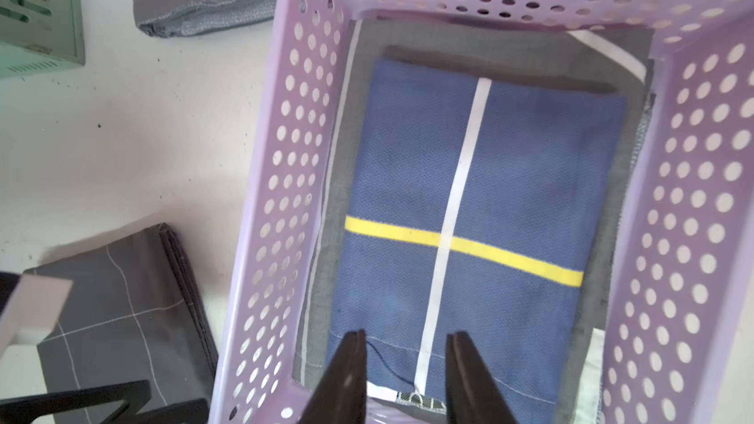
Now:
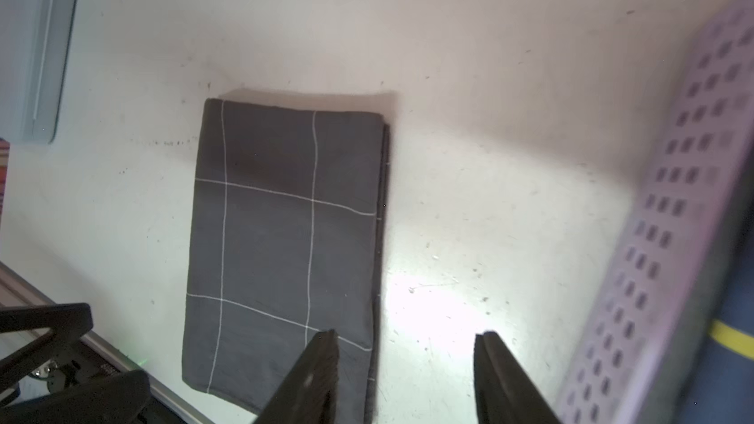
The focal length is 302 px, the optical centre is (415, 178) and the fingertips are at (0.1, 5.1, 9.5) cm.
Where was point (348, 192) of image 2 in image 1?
[155, 296]
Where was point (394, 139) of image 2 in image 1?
[181, 237]
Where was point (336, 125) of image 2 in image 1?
[124, 248]
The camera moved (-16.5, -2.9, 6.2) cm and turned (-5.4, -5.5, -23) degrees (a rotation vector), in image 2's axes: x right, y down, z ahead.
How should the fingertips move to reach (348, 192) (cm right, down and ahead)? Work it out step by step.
In image 1: (155, 296)
Lens distortion: small
With the camera's turn undone = (155, 296) rotated by (5.4, 5.5, 23) degrees = (188, 163)
Parallax in x = 188 - 348 = -160 px
Pixels from centre = 188 - 415 = -227 px
Depth = (focal length * move right - pixels from centre * move ahead) / parallax = (302 * (-16.5) - (-227) * 6.2) / (-160) = (-4983 - (-1407.4)) / (-160) = -3575.6 / (-160) = 22.3 cm
Right of the camera = (x - centre x) * depth / focal length = (348 - 415) * 22.3 / 302 = -4.9 cm
Down from the camera = (y - centre y) * depth / focal length = (192 - 178) * 22.3 / 302 = 1.0 cm
From the fingertips = (right, down, depth) - fingertips = (-4.9, 1.0, 22.3) - (0.1, 5.1, 9.5) = (-5.0, -4.1, 12.8) cm
Between the fingers? no
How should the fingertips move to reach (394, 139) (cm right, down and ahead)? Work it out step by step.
In image 1: (181, 237)
Lens distortion: small
With the camera's turn undone = (181, 237) rotated by (5.4, 5.5, 23) degrees = (225, 122)
Parallax in x = 225 - 394 = -169 px
Pixels from centre = 225 - 415 = -190 px
Depth = (focal length * move right - pixels from centre * move ahead) / parallax = (302 * (-16.5) - (-190) * 6.2) / (-169) = (-4983 - (-1178)) / (-169) = -3805 / (-169) = 22.5 cm
Right of the camera: about -1.6 cm
Down from the camera: about -2.7 cm
From the fingertips = (right, down, depth) - fingertips = (-1.6, -2.7, 22.5) - (0.1, 5.1, 9.5) = (-1.7, -7.8, 13.0) cm
Between the fingers? no
